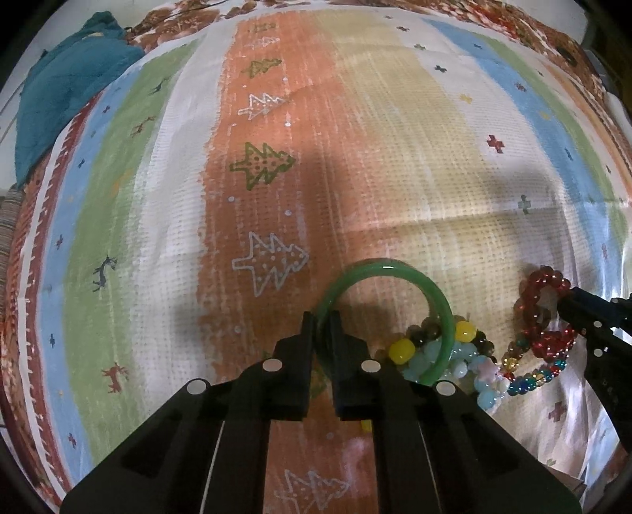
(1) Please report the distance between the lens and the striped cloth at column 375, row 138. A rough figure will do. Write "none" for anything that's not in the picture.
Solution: ~15cm
